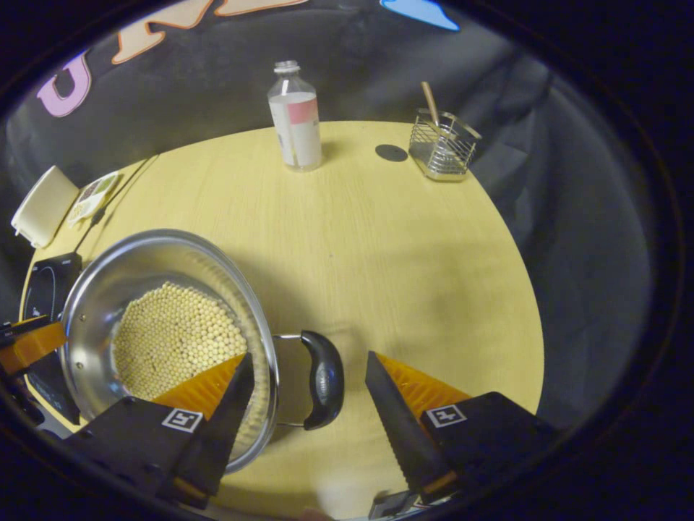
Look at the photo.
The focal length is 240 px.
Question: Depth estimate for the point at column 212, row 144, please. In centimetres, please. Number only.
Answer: 37.0

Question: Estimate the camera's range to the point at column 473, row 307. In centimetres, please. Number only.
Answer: 22.7

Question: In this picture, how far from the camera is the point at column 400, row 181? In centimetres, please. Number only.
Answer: 31.8

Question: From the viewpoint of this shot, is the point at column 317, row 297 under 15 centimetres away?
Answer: no

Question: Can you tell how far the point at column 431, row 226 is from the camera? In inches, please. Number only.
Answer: 11.0

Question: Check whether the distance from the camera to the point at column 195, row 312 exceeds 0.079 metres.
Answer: yes

